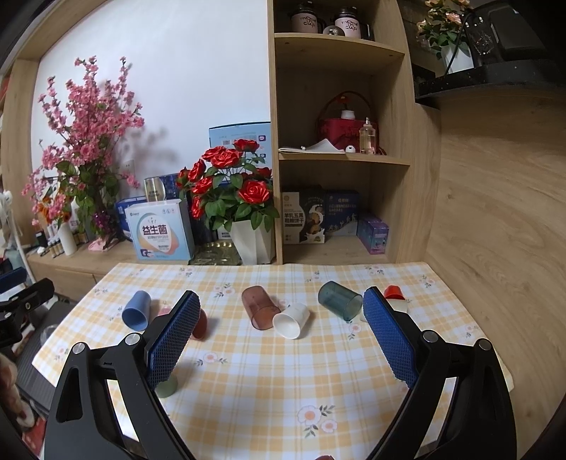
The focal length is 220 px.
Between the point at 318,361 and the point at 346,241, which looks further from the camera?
the point at 346,241

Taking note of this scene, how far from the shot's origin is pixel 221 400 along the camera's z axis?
294 mm

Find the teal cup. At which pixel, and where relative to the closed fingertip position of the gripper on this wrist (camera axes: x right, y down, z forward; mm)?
(340, 300), offset (137, 110, 341)

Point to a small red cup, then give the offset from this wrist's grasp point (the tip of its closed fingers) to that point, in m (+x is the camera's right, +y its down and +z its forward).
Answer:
[393,292], offset (0.283, 0.105, 0.349)

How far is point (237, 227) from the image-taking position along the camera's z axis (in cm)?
67.2

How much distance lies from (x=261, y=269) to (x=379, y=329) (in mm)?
626

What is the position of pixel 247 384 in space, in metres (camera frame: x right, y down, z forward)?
(-0.058, 0.271, 0.331)

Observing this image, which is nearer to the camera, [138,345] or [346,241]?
[138,345]

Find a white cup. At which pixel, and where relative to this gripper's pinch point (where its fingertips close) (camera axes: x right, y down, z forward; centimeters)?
(291, 320), offset (2.4, 14.2, 30.6)

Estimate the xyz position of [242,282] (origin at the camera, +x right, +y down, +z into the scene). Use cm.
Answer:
(-10.9, 13.9, 63.9)

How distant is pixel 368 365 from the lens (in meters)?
0.348

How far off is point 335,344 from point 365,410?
168 mm

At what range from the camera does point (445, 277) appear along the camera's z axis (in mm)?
555

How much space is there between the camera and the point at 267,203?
2.056 ft

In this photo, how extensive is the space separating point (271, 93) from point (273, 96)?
0.010 metres

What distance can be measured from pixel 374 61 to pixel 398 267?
745 millimetres

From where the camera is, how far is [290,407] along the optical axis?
0.931ft

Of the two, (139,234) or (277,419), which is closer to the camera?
(277,419)

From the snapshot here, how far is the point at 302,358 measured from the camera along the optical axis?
1.266 feet

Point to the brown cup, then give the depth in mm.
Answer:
[259,308], 440 mm

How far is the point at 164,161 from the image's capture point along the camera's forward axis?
3.088 ft
